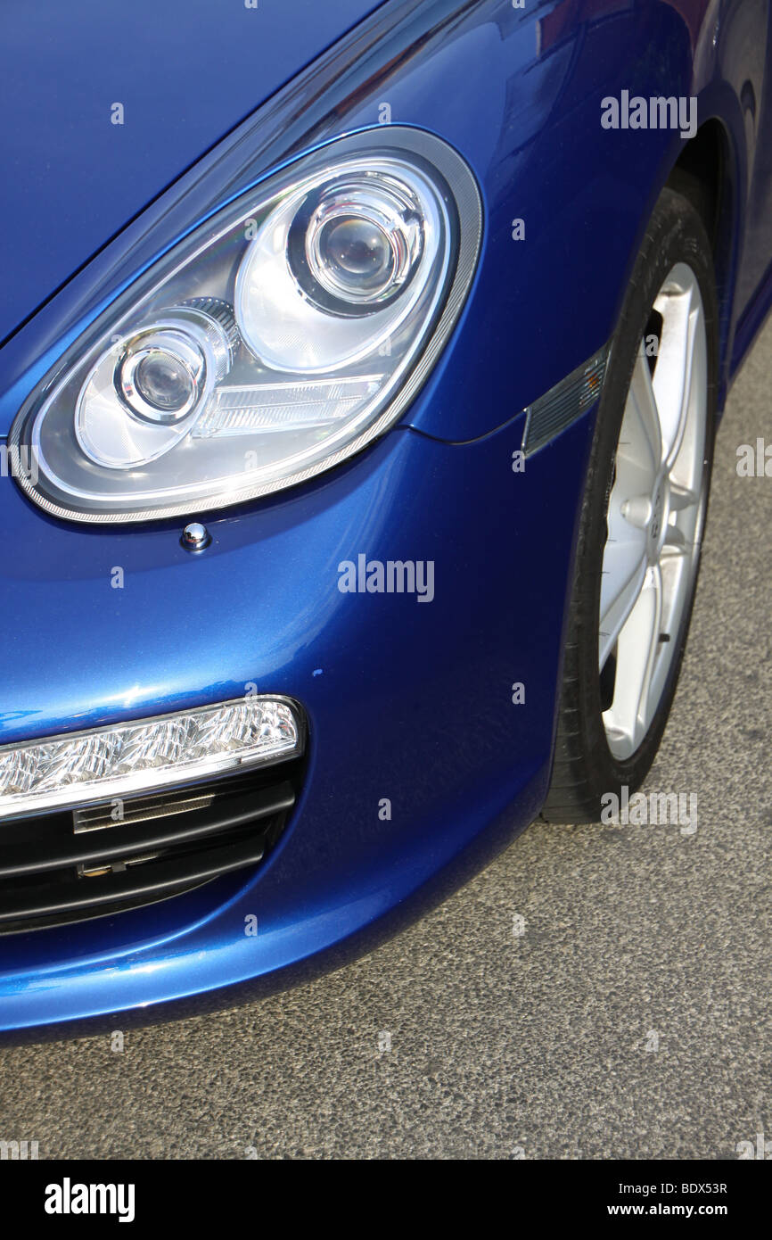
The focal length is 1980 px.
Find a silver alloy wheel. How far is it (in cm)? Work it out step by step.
Pixel: (654, 512)
Endpoints: (625, 757), (685, 263)
Span in pixels = √((685 − 625)² + (757 − 263)²) = 498 px
True span ≈ 47.7 cm
Distance from the camera = focal length × true span / span in pixels = 1980 × 47.7 / 498 = 189.7 cm
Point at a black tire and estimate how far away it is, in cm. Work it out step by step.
Pixel: (581, 645)
Endpoints: (577, 819), (676, 194)
Span in pixels = √((676 − 577)² + (819 − 194)²) = 633 px
True span ≈ 53.9 cm
Distance from the camera = focal length × true span / span in pixels = 1980 × 53.9 / 633 = 168.6 cm
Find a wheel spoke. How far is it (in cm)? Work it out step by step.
Pixel: (636, 664)
Endpoints: (628, 748), (656, 565)
Span in pixels = √((656 − 628)² + (748 − 565)²) = 185 px
True span ≈ 17.8 cm
Distance from the camera = focal length × true span / span in pixels = 1980 × 17.8 / 185 = 190.5 cm
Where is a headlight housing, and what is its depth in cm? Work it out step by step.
Pixel: (263, 339)
Endpoints: (36, 502), (471, 178)
Span in pixels = √((471 − 36)² + (502 − 178)²) = 542 px
True span ≈ 41.0 cm
Distance from the camera = focal length × true span / span in pixels = 1980 × 41.0 / 542 = 149.8 cm
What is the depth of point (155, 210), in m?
1.55
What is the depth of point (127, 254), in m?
1.54
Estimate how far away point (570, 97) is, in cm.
153.9
